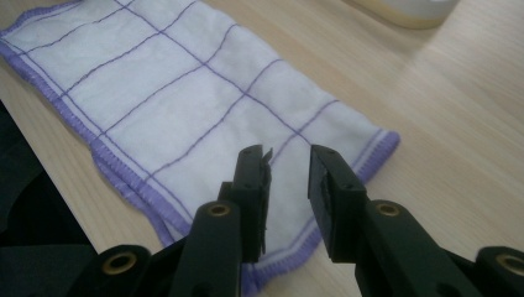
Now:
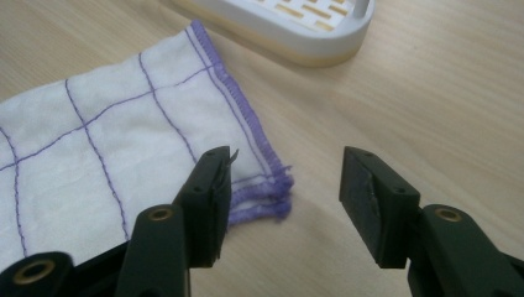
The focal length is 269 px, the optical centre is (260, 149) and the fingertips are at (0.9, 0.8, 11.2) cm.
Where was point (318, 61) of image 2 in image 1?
[413, 21]
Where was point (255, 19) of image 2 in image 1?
out of view
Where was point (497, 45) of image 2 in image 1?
out of view
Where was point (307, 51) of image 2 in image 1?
[404, 10]
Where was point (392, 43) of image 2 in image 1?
[473, 20]
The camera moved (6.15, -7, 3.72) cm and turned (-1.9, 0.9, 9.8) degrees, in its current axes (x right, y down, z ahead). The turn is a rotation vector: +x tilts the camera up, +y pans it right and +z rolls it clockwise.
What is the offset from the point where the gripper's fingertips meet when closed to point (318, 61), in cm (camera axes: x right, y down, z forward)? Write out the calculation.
Match in image 1: (413, 21)
Lens distortion: small
Corrected for the turn = (413, 21) rotated by (1.9, -0.9, -9.8) degrees = (385, -13)
Disparity in y = -13 - 61 = -74 px
Pixels from centre = -13 - 149 = -162 px
Depth = (focal length * move down - pixels from centre * move ahead) / disparity = (269 * (-7) - (-162) * 3.72) / (-74) = (-1883 - (-602.64)) / (-74) = -1280.36 / (-74) = 17.3 cm
Right of the camera = (x - centre x) * depth / focal length = (318 - 260) * 17.3 / 269 = 3.7 cm
Down from the camera = (y - centre y) * depth / focal length = (61 - 149) * 17.3 / 269 = -5.7 cm
Offset = (right, down, depth) - fingertips = (3.7, -5.7, 17.3) - (0.9, 0.8, 11.2) = (2.8, -6.5, 6.1) cm
Between the fingers? no
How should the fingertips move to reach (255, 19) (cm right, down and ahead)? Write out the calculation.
Match in image 1: out of view, so can't triangulate
Depth ≈ 16.9 cm
Right of the camera = (x - centre x) * depth / focal length = (255 - 260) * 16.9 / 269 = -0.3 cm
Down from the camera = (y - centre y) * depth / focal length = (19 - 149) * 16.9 / 269 = -8.2 cm
Offset = (right, down, depth) - fingertips = (-0.3, -8.2, 16.9) - (0.9, 0.8, 11.2) = (-1.2, -9.0, 5.7) cm
Between the fingers? no
